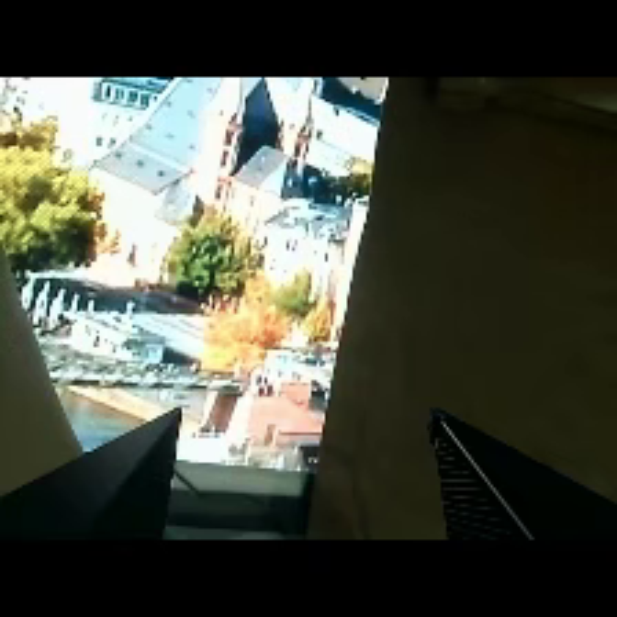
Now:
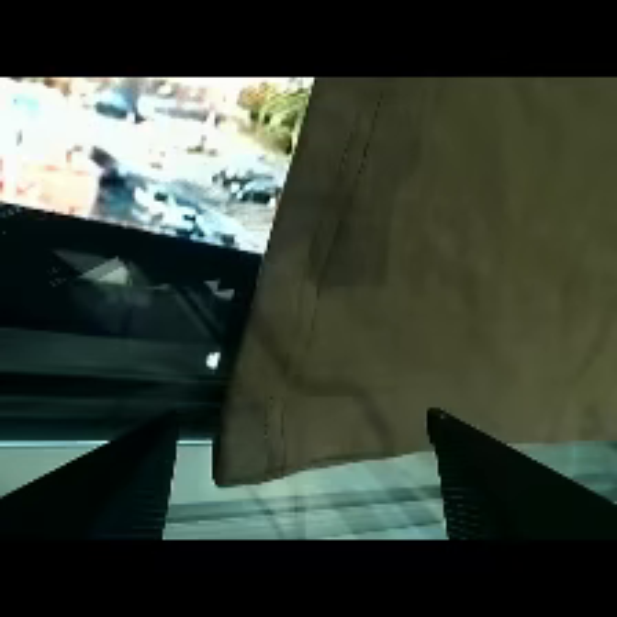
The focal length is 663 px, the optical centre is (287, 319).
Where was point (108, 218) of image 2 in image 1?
[260, 465]
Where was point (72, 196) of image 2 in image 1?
[243, 456]
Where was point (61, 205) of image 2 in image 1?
[238, 461]
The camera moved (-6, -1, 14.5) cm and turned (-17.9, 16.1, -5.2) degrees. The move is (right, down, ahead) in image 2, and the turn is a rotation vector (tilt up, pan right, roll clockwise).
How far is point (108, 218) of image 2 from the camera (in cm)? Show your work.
Same point in image 1: (260, 465)
Lens distortion: small
Without the rotation = (260, 465) rotated by (17.9, -16.1, 5.2) degrees = (63, 244)
Shift in x = 63 - 108 = -45 px
Pixels from centre = 63 - 287 = -224 px
Depth = (focal length * move right - pixels from centre * move ahead) / shift = (663 * (-6) - (-224) * 14.5) / (-45) = (-3978 - (-3248)) / (-45) = -730 / (-45) = 16.2 cm
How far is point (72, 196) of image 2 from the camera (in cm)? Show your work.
Same point in image 1: (243, 456)
Lens distortion: small
Without the rotation = (243, 456) rotated by (17.9, -16.1, 5.2) degrees = (44, 234)
Shift in y = 234 - 196 = 38 px
Pixels from centre = 234 - 319 = -85 px
Depth = (focal length * move down - pixels from centre * move ahead) / shift = (663 * (-1) - (-85) * 14.5) / 38 = (-663 - (-1232.5)) / 38 = 569.5 / 38 = 15.0 cm
